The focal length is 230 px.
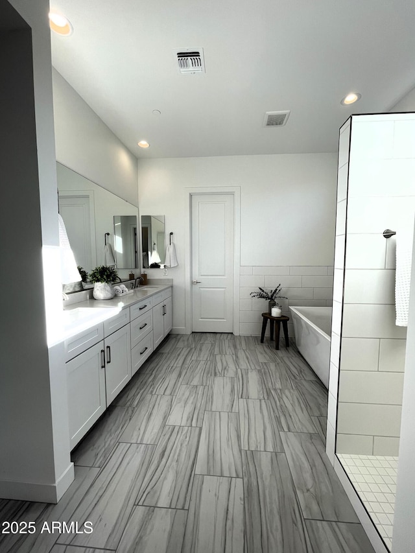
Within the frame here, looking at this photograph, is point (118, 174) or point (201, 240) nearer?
point (118, 174)

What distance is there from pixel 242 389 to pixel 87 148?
2.87 metres

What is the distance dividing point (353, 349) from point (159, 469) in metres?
1.35

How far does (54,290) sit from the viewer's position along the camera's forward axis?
1.21 m

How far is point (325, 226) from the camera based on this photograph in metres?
3.62

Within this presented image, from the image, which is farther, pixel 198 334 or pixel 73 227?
pixel 198 334

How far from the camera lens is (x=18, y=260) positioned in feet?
3.66

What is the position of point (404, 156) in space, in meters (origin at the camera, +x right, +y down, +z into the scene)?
(1.07, -0.65, 1.27)

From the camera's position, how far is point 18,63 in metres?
1.05

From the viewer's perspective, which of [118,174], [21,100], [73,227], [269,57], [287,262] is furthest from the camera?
[287,262]

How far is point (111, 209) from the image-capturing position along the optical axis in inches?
115

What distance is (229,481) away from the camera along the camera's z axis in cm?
132

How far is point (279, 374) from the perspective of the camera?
8.38 ft

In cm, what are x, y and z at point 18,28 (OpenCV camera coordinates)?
(-84, -110, 104)

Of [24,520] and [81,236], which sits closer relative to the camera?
[24,520]

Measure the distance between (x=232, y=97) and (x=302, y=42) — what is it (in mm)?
740

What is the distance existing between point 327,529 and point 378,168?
182 cm

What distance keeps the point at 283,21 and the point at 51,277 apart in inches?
83.7

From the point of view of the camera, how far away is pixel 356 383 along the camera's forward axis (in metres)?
1.39

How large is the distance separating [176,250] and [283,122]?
7.37 ft

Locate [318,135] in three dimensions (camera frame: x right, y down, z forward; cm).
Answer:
(143, -183, 303)

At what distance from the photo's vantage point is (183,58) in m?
1.81

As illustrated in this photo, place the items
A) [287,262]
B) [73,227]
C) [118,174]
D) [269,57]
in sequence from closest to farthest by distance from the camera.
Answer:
[269,57] → [73,227] → [118,174] → [287,262]
